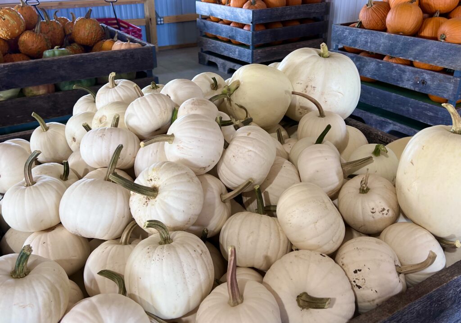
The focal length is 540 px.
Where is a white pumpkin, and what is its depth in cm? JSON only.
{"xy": [172, 264], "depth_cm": 116.9}
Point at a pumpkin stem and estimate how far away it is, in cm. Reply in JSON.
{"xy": [232, 279], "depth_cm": 114.0}
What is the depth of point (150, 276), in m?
1.168
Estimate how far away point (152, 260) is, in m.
1.172
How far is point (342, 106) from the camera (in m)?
1.645
